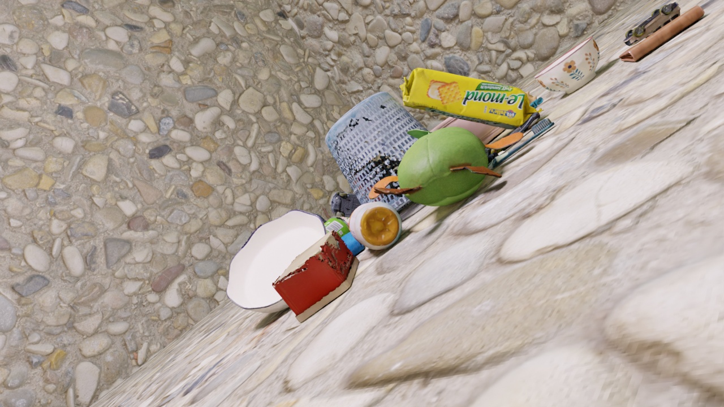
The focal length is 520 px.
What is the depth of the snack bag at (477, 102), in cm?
93.0
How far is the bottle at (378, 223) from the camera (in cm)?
79.8
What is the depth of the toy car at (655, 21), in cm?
85.1
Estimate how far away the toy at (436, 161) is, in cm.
70.5
